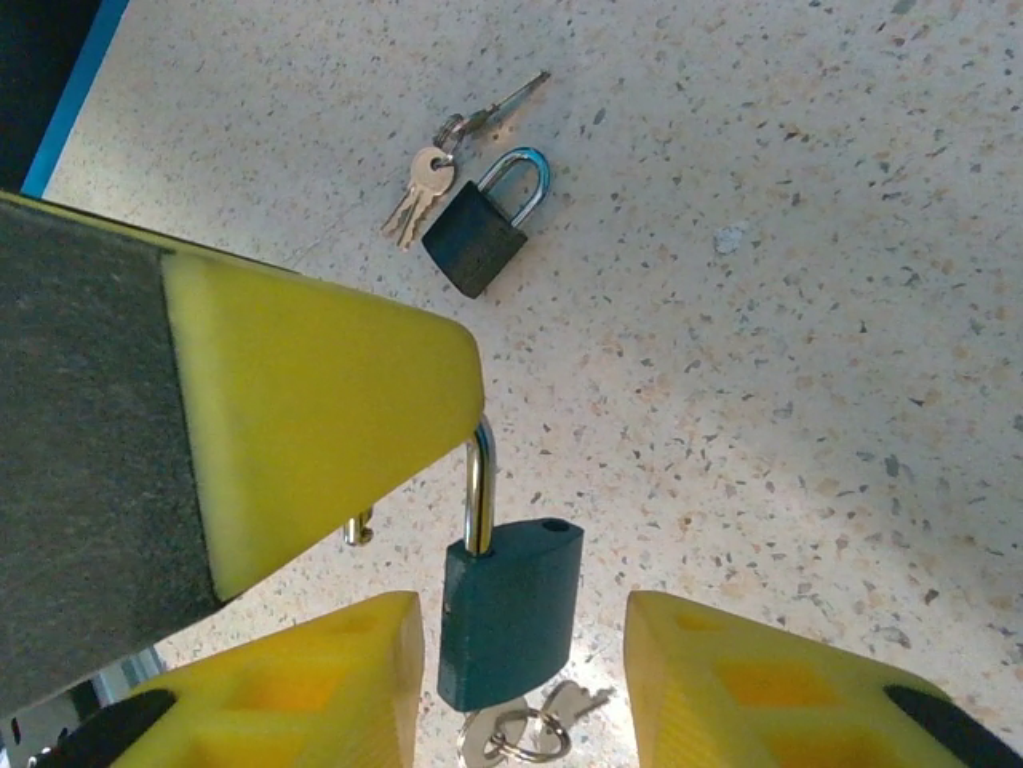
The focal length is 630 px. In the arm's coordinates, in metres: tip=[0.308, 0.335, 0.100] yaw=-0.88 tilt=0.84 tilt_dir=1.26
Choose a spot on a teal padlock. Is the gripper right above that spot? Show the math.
Teal padlock: at (512, 596)
Spot straight below the gripper: (523, 623)
Gap right in the picture: about 0.002 m
Gap up in the picture: about 0.005 m
Picture right, in the arm's axes = (cos(yaw), sin(yaw)) = (cos(-0.88), sin(-0.88)) = (0.637, -0.771)
Picture up, in the arm's axes = (-sin(yaw), cos(yaw)) = (0.771, 0.637)
Move = gap right * picture right + gap up * picture up = 0.002 * (0.637, -0.771) + 0.005 * (0.771, 0.637) = (0.005, 0.002) m
Goal = tip + move = (0.308, 0.335) + (0.005, 0.002) = (0.313, 0.337) m
Distance to move = sqrt(0.005^2 + 0.002^2) = 0.005 m
Lined up (within 0.02 m)? 0.005 < 0.02, so yes
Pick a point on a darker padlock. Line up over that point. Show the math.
Darker padlock: at (477, 237)
Spot straight below the gripper: (523, 623)
Gap right in the picture: about -0.060 m
Gap up in the picture: about 0.109 m
Picture right, in the arm's axes = (cos(yaw), sin(yaw)) = (cos(-0.88), sin(-0.88)) = (0.637, -0.771)
Picture up, in the arm's axes = (-sin(yaw), cos(yaw)) = (0.771, 0.637)
Move = gap right * picture right + gap up * picture up = -0.060 * (0.637, -0.771) + 0.109 * (0.771, 0.637) = (0.046, 0.116) m
Goal = tip + move = (0.308, 0.335) + (0.046, 0.116) = (0.354, 0.451) m
Distance to move = sqrt(0.046^2 + 0.116^2) = 0.125 m
Lined up before moving (within 0.02 m)? 0.125 >= 0.02, so no
